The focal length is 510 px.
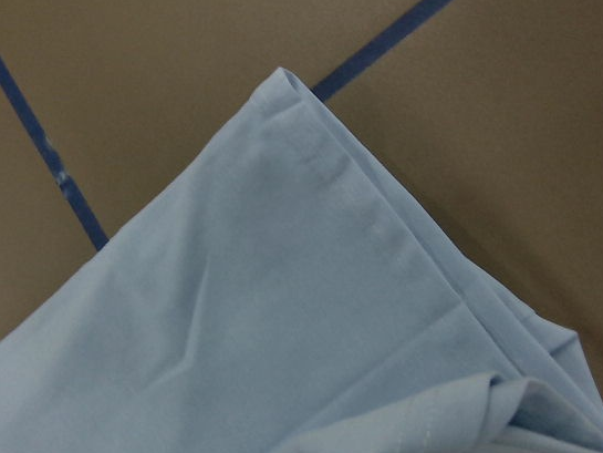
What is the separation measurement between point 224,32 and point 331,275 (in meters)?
0.143

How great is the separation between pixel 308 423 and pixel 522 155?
0.521 ft

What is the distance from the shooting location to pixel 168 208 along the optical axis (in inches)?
10.59

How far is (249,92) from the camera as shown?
0.879ft

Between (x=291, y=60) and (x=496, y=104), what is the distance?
10.2 centimetres

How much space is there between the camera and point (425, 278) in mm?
235

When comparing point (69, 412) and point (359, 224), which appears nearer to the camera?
point (359, 224)

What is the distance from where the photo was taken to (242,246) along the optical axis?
0.257 m

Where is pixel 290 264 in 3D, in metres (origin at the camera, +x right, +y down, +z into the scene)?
(-0.006, 0.019, 0.252)

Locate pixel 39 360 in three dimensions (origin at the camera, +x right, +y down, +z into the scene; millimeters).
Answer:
(-148, 75, 283)

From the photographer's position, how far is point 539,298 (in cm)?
22.8

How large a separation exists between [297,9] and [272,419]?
0.207 meters

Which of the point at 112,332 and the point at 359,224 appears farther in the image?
the point at 112,332

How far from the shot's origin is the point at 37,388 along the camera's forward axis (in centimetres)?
28.2

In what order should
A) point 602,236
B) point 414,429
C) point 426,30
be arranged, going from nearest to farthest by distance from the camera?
point 414,429
point 602,236
point 426,30

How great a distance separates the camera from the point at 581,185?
22.8 cm

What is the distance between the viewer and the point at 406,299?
23.6 centimetres

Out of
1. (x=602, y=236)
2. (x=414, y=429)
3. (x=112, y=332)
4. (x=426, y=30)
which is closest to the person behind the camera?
(x=414, y=429)

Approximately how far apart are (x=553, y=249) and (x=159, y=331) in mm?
194

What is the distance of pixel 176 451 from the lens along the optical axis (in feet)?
0.855

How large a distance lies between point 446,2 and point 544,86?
0.061 meters

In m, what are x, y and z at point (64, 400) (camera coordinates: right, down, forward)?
(-0.131, 0.096, 0.278)
